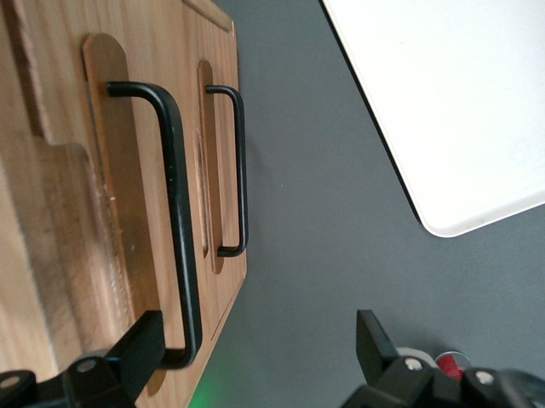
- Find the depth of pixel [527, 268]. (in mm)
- 430 mm
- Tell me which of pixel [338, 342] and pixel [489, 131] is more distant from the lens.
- Pixel [338, 342]
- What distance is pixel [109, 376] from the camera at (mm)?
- 96 mm
